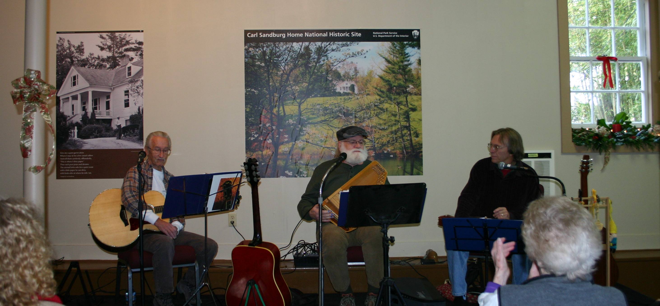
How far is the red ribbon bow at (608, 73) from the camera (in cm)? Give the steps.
Opposite edges: (607, 55), (603, 88)
Physical size across the view ≈ 36.3 cm
Apparent size = √((607 − 603)² + (88 − 55)²) = 33 px
Focal length ≈ 390 px
Distance = focal length × physical size / apparent size = 390 × 36.3 / 33 = 429.0 cm
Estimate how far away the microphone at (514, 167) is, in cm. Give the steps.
Opposite edges: (497, 166), (528, 168)
Physical size across the view ≈ 20.4 cm
Apparent size = √((528 − 497)² + (168 − 166)²) = 31 px
Distance = focal length × physical size / apparent size = 390 × 20.4 / 31 = 256.6 cm
